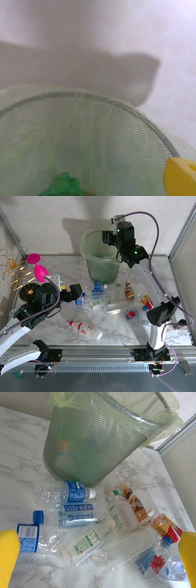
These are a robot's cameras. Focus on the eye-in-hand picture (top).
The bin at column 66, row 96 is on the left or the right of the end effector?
left
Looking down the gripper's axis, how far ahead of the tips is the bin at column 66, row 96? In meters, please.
0.229
